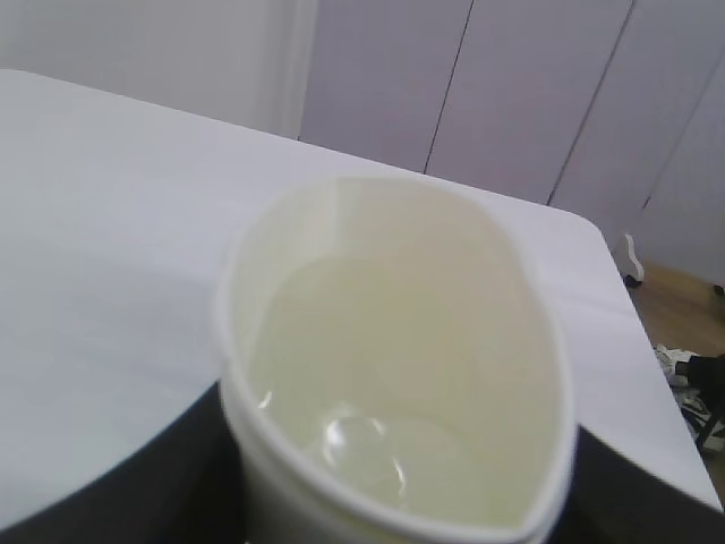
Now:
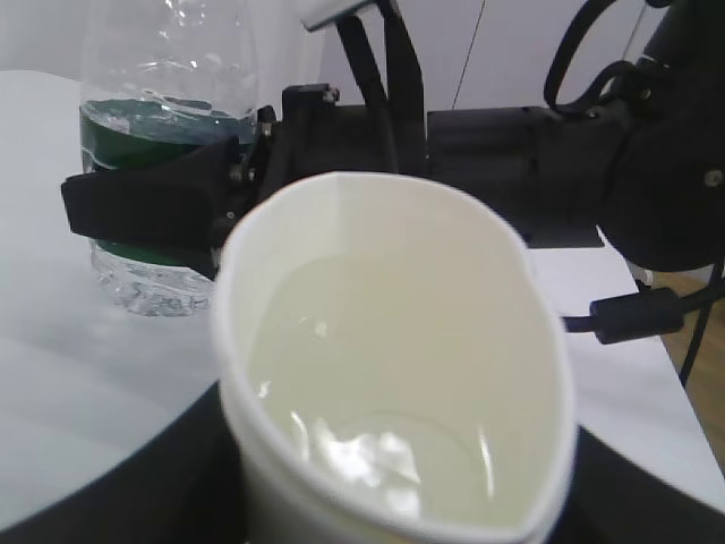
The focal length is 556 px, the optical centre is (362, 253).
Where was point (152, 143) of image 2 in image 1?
moved
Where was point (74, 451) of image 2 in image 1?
[47, 460]
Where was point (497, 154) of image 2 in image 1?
moved
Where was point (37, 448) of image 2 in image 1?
[10, 457]
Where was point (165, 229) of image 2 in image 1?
moved
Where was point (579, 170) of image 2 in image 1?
moved
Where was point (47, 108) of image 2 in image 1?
[27, 107]
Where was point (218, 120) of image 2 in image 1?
moved
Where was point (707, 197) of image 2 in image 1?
moved
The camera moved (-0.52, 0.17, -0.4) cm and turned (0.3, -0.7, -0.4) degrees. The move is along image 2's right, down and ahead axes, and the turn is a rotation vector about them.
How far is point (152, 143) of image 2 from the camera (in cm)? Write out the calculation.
Same point in image 1: it moved, so can't triangulate
Estimated depth: about 19.5 cm
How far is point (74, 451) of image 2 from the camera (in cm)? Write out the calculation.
Same point in image 1: (47, 460)
Lens distortion: small
Corrected for the turn = (47, 460) rotated by (-0.3, 0.7, 0.4) degrees = (54, 460)
Disparity in x = 54 - 74 = -20 px
Pixels from centre = 54 - 362 = -308 px
Depth = (focal length * move right - pixels from centre * move ahead) / disparity = (556 * (-0.52) - (-308) * (-0.4)) / (-20) = (-289.12 - 123.2) / (-20) = -412.32 / (-20) = 20.6 cm
